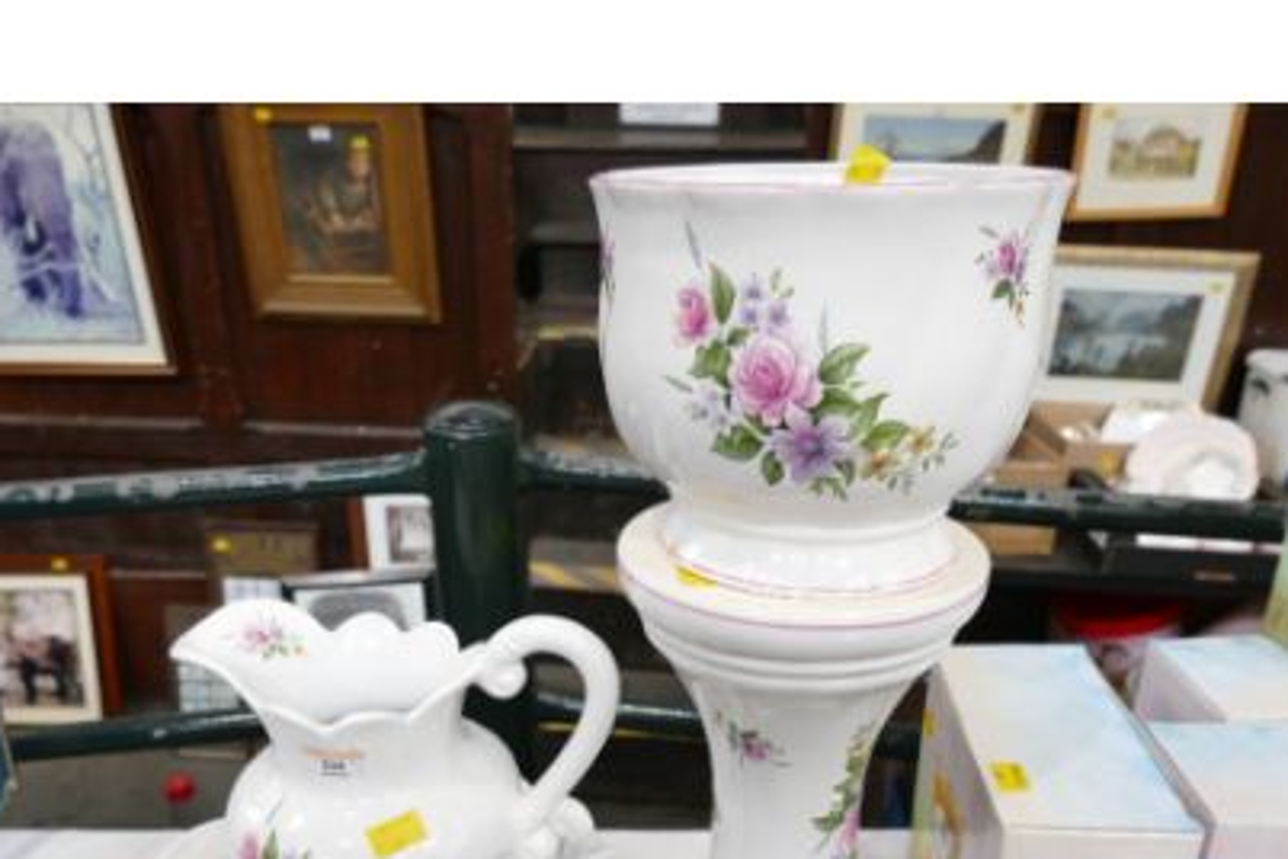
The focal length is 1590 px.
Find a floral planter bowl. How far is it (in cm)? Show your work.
Pixel: (821, 357)
Edges: (642, 459), (1071, 184)
Size in pixels = sqrt((1071 - 642)^2 + (459 - 184)^2) = 510 px
True size: about 26.9 cm
Distance from the camera = focal length * true size / size in pixels = 1590 * 26.9 / 510 = 83.9 cm
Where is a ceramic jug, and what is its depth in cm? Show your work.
Pixel: (389, 758)
Edges: (257, 758), (591, 761)
Size in pixels = sqrt((591 - 257)^2 + (761 - 758)^2) = 334 px
True size: about 21.3 cm
Distance from the camera = focal length * true size / size in pixels = 1590 * 21.3 / 334 = 101.4 cm
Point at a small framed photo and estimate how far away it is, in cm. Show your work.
Pixel: (1145, 325)
Edges: (1049, 347), (1247, 299)
Size in pixels = sqrt((1247 - 1049)^2 + (347 - 299)^2) = 204 px
True size: about 31.3 cm
Distance from the camera = focal length * true size / size in pixels = 1590 * 31.3 / 204 = 244.0 cm
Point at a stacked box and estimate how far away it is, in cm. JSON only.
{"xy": [1046, 854], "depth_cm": 97.4}
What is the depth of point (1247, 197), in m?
2.421
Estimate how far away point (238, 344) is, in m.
2.747
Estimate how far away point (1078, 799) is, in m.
0.991
